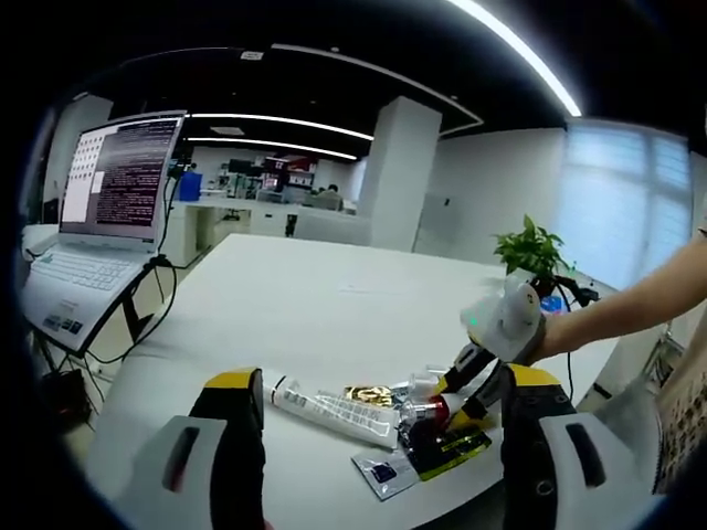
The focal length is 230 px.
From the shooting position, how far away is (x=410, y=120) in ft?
8.25

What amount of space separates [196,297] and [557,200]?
278.2 cm

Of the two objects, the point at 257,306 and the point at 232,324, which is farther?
the point at 257,306

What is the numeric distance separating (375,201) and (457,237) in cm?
127.3

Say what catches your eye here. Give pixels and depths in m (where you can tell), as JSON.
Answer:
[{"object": "open laptop", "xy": [99, 210]}, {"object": "red-banded bottle", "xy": [433, 411], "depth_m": 0.241}, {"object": "green potted plant", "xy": [528, 248], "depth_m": 0.922}]

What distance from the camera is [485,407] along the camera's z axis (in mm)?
215

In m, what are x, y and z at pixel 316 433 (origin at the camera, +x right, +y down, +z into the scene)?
(-0.068, 0.186, 0.215)

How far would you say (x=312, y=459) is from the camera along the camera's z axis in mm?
178

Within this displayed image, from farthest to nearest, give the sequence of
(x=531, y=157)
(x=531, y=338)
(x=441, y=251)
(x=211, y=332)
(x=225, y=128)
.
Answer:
(x=225, y=128), (x=441, y=251), (x=531, y=157), (x=211, y=332), (x=531, y=338)

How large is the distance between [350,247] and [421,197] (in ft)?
7.08

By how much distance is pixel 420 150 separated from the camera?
2.71 meters

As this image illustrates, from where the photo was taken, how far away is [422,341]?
1.517 ft

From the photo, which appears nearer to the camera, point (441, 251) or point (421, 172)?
point (421, 172)

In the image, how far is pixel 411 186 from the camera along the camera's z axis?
9.441 feet

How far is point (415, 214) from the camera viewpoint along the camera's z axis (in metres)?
3.08

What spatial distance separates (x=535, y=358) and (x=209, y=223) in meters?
3.35

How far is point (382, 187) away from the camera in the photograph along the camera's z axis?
2.76 meters

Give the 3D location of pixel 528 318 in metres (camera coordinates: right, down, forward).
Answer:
(0.131, 0.041, 0.167)
